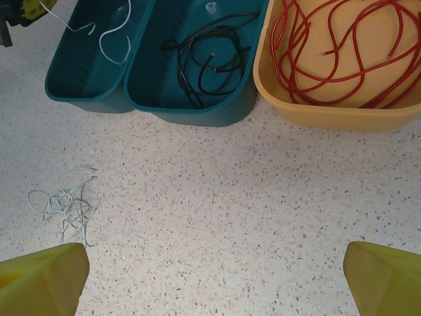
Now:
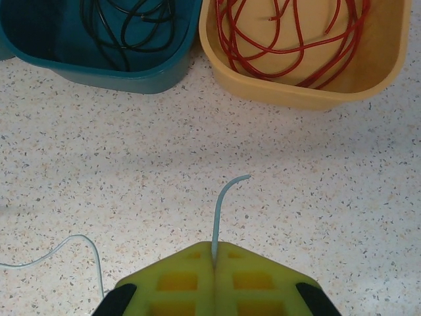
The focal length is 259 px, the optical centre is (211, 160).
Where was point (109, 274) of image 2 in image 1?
[181, 274]
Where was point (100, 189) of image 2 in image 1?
[181, 203]
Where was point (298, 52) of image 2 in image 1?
[359, 77]
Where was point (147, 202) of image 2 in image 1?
[215, 216]
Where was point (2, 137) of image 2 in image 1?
[123, 163]
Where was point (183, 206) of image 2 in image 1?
[244, 221]
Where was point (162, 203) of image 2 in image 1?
[227, 218]
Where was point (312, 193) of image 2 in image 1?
[378, 217]
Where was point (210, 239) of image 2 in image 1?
[268, 254]
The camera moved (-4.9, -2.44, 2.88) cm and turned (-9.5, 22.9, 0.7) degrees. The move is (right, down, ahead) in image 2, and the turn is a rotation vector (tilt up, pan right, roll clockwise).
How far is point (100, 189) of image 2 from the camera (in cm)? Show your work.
Same point in image 1: (181, 203)
Lens distortion: small
With the camera's turn undone = (181, 203) rotated by (9.5, -22.9, -0.7) degrees = (66, 163)
Disparity in x = 66 - 100 = -34 px
Pixels from centre = 66 - 211 = -145 px
Depth = (focal length * move right - pixels from centre * move ahead) / disparity = (259 * (-4.9) - (-145) * 2.88) / (-34) = (-1269.1 - (-417.6)) / (-34) = -851.5 / (-34) = 25.0 cm
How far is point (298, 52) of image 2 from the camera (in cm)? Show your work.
Same point in image 1: (359, 77)
Lens distortion: small
With the camera's turn undone = (359, 77) rotated by (9.5, -22.9, -0.7) degrees = (246, 40)
Disparity in x = 246 - 298 = -52 px
Pixels from centre = 246 - 211 = 35 px
Depth = (focal length * move right - pixels from centre * move ahead) / disparity = (259 * (-4.9) - 35 * 2.88) / (-52) = (-1269.1 - 100.8) / (-52) = -1369.9 / (-52) = 26.3 cm
